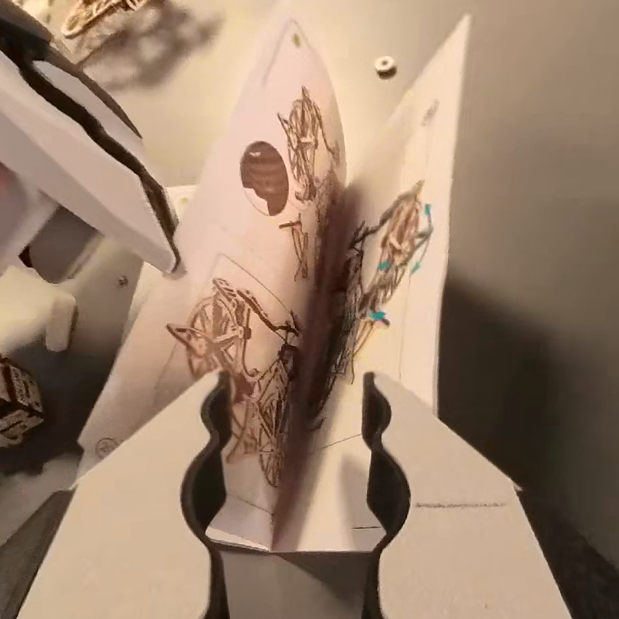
From where the picture was taken, the point at (281, 102) is about 8 in away.
Along the camera's viewing axis, the open instruction booklet near (425, 166) is 7 in out.
Relative to the camera, the point at (544, 539) sits at a depth of 3 in.
The distance separating the open instruction booklet near (425, 166) and the point at (589, 202) is roughly 4 in.
From the lens, the point at (285, 416) is about 8 in away.
The actual distance between the point at (544, 539) and the point at (482, 292) is close to 6 in.
The point at (164, 584) and the point at (608, 554) sit about 6 in from each other.
